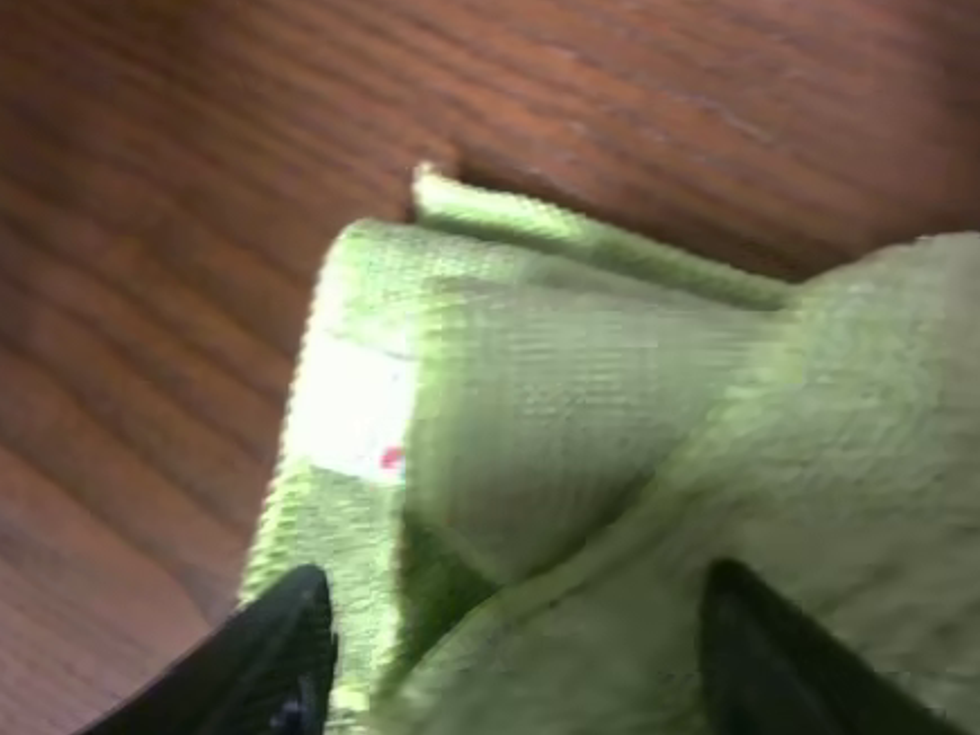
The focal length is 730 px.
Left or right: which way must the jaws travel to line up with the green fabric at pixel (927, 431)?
From what I can see, right.
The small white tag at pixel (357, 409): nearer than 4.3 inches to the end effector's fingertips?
Yep
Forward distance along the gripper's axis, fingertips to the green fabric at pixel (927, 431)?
Approx. 0.6 inches.
